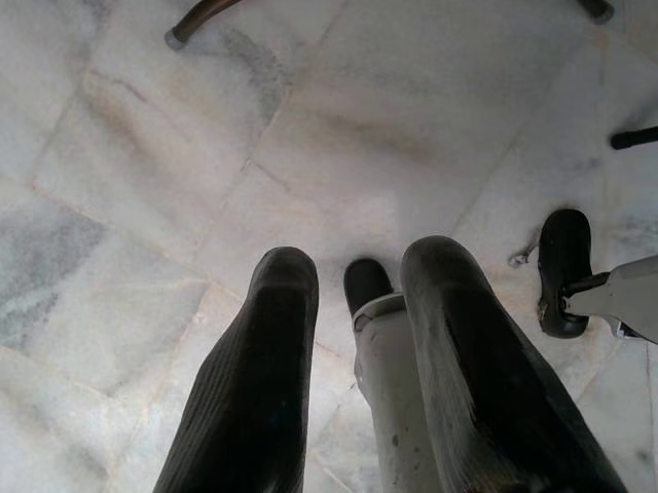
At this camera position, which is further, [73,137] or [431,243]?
[73,137]

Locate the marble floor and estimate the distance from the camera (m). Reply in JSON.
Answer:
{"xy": [154, 154], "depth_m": 0.633}

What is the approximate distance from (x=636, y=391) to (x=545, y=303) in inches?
8.61

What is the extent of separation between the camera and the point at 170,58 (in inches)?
24.50

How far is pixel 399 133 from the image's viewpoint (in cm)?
62.4

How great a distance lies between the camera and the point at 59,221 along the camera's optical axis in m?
0.644

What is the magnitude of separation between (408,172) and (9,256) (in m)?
0.637

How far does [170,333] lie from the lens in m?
0.654

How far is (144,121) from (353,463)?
625 millimetres

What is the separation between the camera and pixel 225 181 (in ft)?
2.079

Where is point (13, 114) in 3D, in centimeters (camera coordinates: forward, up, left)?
(63.5, 20.5, 49.1)

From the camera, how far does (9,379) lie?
2.178 feet

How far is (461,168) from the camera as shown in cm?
62.7

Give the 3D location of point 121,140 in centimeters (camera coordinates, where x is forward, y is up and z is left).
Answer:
(63.3, 16.4, 32.3)

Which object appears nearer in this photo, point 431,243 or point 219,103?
point 431,243

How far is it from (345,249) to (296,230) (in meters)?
0.081

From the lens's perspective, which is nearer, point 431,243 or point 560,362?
point 431,243

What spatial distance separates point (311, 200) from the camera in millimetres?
634
